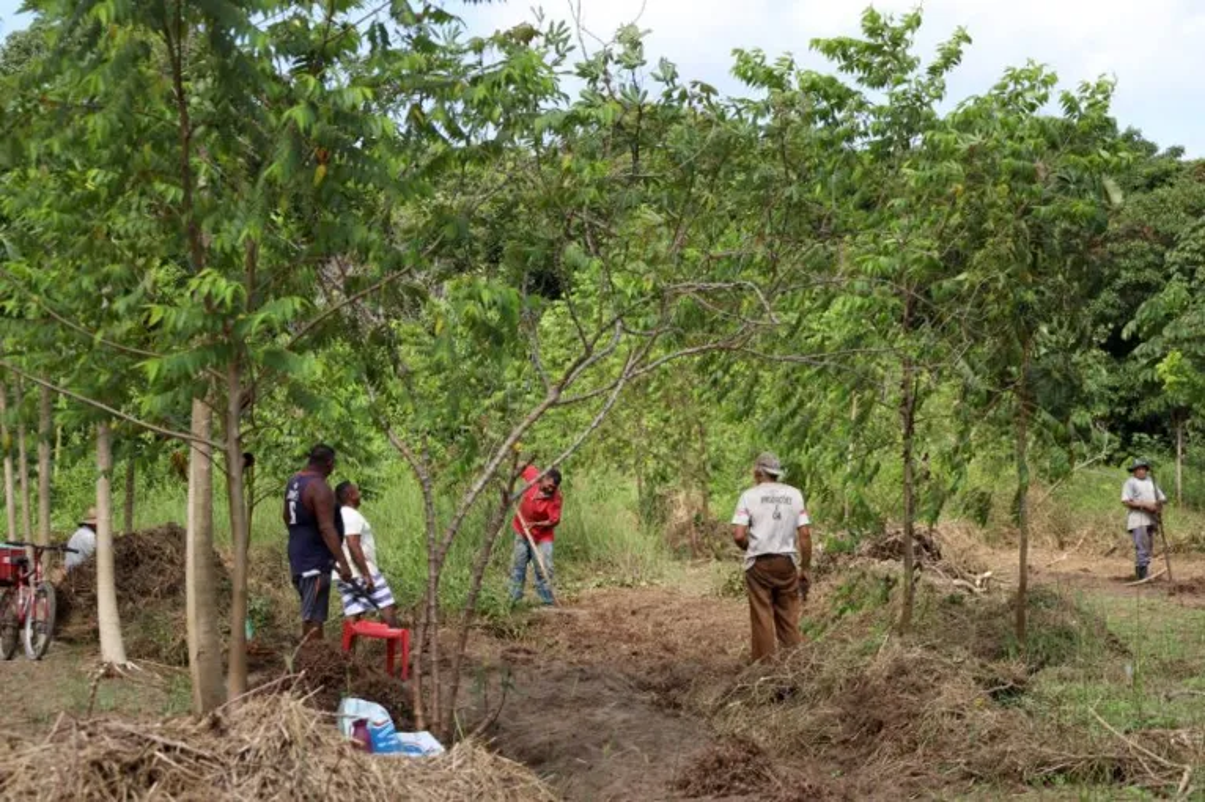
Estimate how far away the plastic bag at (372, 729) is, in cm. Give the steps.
Endpoints: (338, 707), (399, 744)
Actual size ≈ 35.3 cm
Size in pixels = sqrt((399 - 338)^2 + (744 - 707)^2) = 71 px
Focal length ≈ 1460 px
Distance = focal length * actual size / size in pixels = 1460 * 35.3 / 71 = 725.9 cm
